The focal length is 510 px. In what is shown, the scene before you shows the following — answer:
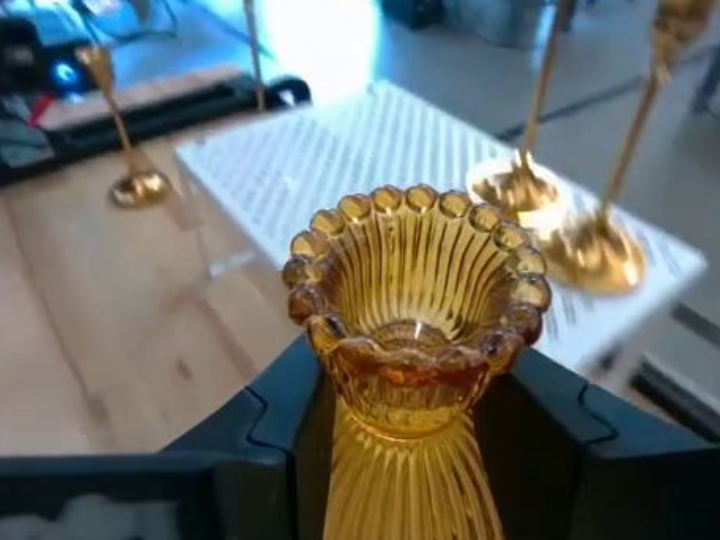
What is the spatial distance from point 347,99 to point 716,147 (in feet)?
8.208

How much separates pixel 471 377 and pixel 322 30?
3.608 m

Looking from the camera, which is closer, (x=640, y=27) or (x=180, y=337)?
(x=180, y=337)

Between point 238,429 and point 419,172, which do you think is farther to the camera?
point 419,172

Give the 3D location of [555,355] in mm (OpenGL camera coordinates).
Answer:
(99, -43, -259)

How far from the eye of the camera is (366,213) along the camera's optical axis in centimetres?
10.4

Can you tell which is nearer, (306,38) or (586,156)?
(586,156)

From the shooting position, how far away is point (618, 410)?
0.221 feet

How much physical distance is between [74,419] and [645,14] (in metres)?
4.280

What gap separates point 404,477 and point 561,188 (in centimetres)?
30.7

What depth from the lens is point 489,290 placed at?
0.099 metres

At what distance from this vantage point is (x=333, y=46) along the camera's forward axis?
3.135 m

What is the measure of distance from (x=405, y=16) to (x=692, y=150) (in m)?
1.993

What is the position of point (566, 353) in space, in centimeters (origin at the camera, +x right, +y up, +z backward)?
(10.5, -4.2, -26.0)

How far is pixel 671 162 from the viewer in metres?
2.210

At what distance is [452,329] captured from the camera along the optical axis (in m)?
0.110

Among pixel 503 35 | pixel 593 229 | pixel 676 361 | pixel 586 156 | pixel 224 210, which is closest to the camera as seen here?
pixel 593 229

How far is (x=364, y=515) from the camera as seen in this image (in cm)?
10.7

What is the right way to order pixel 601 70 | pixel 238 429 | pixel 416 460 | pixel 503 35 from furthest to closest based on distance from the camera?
1. pixel 503 35
2. pixel 601 70
3. pixel 416 460
4. pixel 238 429

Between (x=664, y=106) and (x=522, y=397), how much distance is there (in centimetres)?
305.6

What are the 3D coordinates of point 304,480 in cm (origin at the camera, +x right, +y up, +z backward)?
(-0.8, -2.9, -7.1)

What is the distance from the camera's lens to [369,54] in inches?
119.72

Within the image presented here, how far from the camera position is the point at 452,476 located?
103 mm
